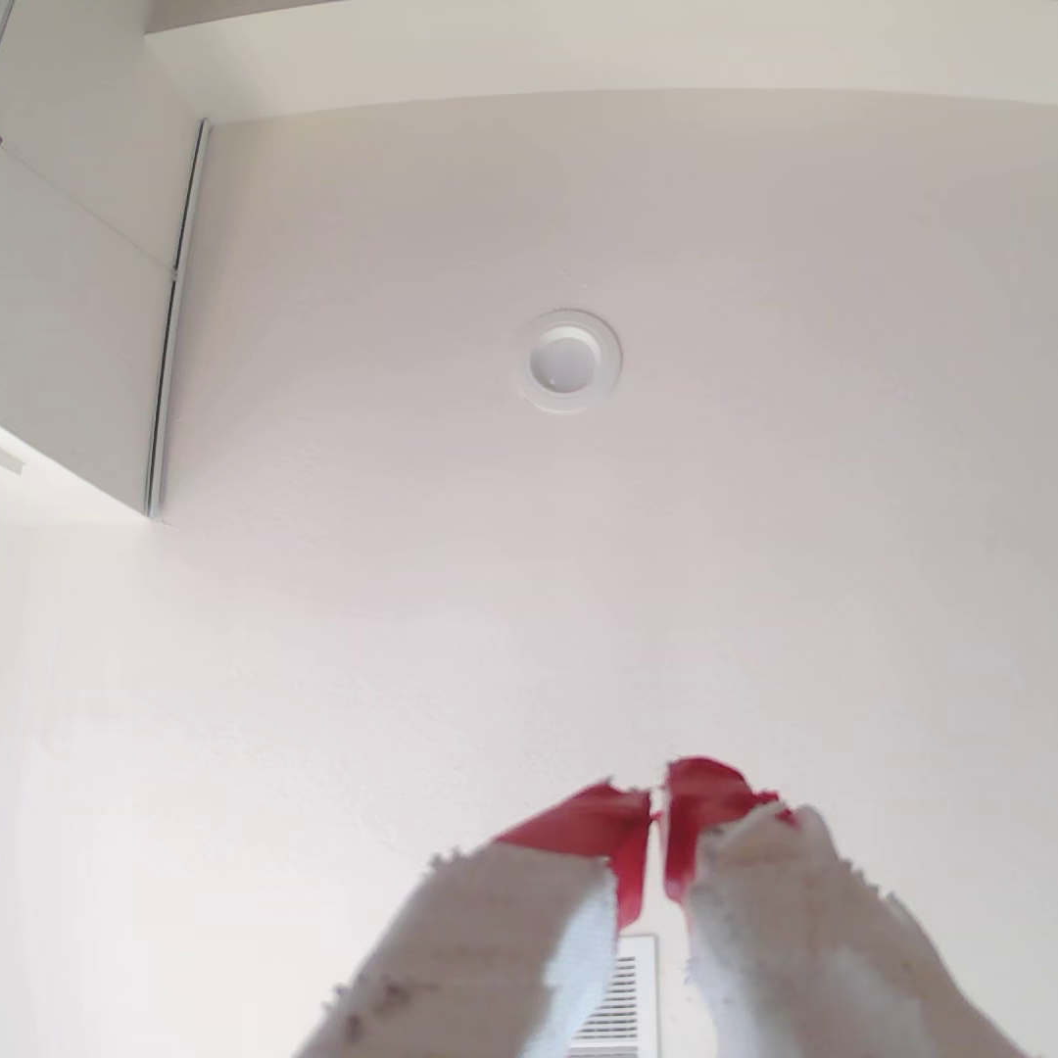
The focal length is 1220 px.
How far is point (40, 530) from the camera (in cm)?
58.8
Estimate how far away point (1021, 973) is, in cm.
46.5
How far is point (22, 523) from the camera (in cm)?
58.8
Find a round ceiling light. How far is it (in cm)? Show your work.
Pixel: (570, 347)
Edge pixels: (518, 354), (620, 368)
Size in pixels = √((620 - 518)² + (368 - 354)²) = 103 px
True size ≈ 4.8 cm
Depth = focal length · true size / size in pixels = 1220 · 4.8 / 103 = 56.9 cm
